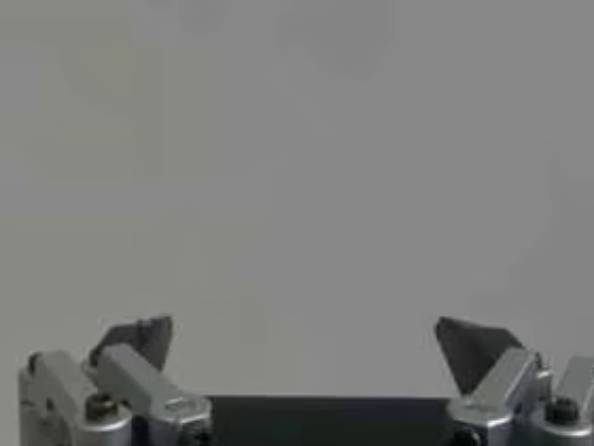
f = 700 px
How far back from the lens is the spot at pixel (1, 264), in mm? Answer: approximately 571 millimeters
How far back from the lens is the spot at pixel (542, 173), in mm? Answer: approximately 452 millimeters
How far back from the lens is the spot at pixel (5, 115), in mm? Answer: approximately 568 millimeters
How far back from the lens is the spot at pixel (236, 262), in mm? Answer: approximately 513 millimeters
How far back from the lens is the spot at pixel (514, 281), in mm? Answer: approximately 460 millimeters
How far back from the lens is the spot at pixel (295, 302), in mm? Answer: approximately 501 millimeters
